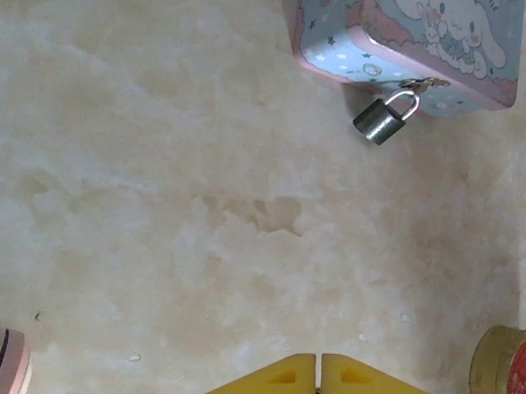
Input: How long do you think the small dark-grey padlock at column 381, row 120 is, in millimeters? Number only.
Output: 51
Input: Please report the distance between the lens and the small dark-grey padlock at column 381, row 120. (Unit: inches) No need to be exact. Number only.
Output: 14
